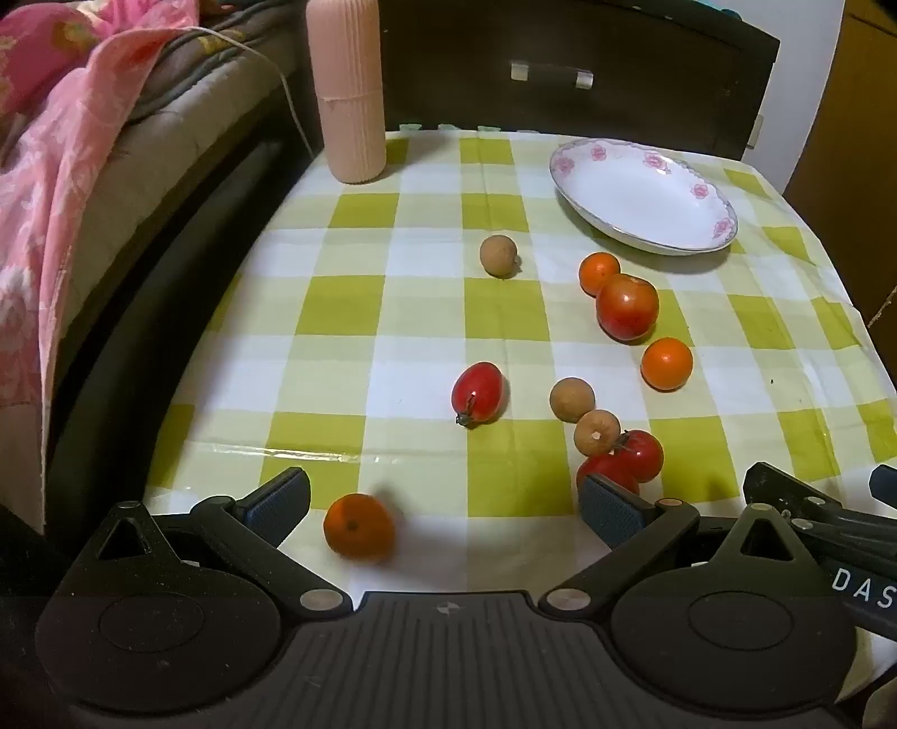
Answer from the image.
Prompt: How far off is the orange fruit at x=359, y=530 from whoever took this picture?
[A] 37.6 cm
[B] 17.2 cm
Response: B

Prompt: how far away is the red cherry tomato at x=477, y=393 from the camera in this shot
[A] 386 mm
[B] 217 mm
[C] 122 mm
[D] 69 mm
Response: B

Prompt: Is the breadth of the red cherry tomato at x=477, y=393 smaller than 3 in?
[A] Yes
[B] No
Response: A

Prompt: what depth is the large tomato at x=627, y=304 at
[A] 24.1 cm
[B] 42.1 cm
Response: A

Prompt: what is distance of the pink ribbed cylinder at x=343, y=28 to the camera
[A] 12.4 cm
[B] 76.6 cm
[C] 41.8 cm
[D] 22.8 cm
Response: D

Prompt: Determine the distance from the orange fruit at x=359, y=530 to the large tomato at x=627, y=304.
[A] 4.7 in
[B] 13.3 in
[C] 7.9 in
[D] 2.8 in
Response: C

